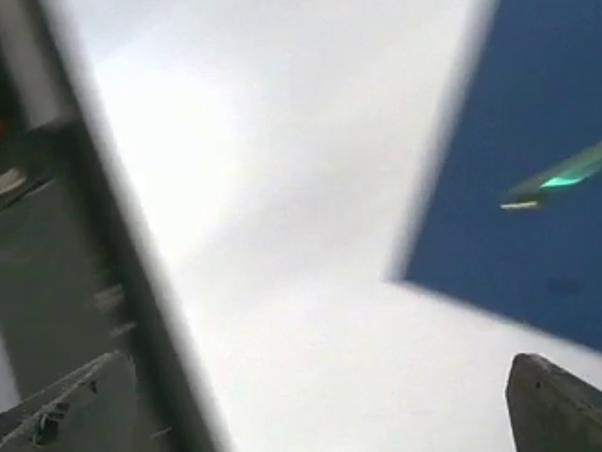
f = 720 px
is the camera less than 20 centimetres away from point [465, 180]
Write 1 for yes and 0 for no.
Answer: 0
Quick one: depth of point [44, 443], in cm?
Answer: 10.1 centimetres.
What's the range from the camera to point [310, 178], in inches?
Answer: 18.2 inches.
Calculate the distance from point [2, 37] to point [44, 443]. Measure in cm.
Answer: 53.9 centimetres.
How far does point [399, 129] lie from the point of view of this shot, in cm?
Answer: 43.9 centimetres.
